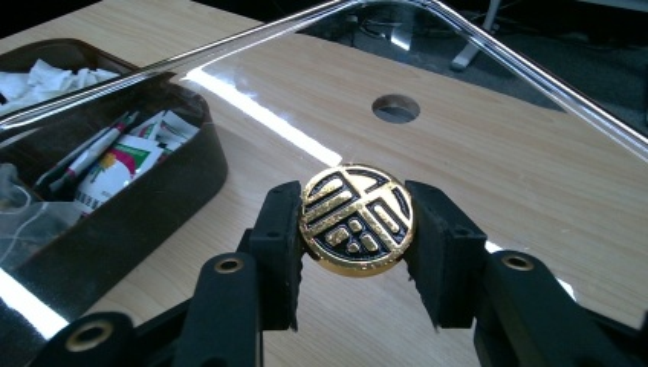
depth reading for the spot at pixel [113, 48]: 45.4 cm.
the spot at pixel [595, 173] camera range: 28.4 cm.
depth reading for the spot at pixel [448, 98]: 35.7 cm.
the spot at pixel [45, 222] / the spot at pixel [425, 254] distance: 22.6 cm.
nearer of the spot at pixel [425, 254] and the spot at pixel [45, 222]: The spot at pixel [425, 254].
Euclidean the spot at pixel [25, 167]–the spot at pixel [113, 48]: 26.8 cm.
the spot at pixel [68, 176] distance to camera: 23.3 cm.
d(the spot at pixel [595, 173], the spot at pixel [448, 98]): 14.9 cm.
